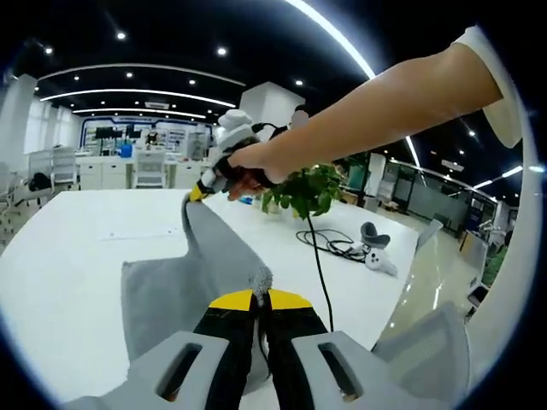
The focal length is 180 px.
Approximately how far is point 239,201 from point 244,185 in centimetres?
73.9

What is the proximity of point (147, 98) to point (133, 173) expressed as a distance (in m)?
4.141

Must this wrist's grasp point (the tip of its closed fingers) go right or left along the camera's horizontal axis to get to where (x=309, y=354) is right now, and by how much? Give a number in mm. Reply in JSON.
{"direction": "right", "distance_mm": 17}

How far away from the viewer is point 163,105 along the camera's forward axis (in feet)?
15.548

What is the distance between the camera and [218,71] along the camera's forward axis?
117.79 inches

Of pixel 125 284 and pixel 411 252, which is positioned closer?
pixel 125 284

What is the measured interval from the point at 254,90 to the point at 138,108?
4.252 meters

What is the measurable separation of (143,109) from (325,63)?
5.736 m

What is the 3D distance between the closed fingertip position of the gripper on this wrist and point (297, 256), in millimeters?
456

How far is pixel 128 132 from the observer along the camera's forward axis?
4215 mm

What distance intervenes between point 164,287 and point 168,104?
264.54 inches

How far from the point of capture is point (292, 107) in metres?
3.621

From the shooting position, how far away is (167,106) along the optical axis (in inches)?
189.91

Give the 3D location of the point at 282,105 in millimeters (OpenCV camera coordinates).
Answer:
(300, -2226, 3472)

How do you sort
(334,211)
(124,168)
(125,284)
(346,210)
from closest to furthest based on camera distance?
(125,284) → (334,211) → (346,210) → (124,168)

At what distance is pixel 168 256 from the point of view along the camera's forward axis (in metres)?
0.411

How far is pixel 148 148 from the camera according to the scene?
2.606 metres

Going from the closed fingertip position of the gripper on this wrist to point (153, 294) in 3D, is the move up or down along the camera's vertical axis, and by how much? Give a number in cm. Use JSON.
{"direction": "down", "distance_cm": 11.5}

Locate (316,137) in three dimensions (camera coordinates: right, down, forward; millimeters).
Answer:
(64, -95, 223)

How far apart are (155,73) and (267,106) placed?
3.041 metres

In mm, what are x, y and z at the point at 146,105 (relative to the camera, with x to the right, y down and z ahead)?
(-4172, -3520, 4405)

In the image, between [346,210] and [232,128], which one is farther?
[346,210]

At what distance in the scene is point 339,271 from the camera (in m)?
0.506

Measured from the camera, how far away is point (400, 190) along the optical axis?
4.949 m

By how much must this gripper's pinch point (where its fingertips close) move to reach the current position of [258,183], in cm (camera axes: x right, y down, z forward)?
(-1.5, -9.5, 19.9)

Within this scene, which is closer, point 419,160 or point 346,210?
point 346,210

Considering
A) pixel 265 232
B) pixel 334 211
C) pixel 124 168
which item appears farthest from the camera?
pixel 124 168
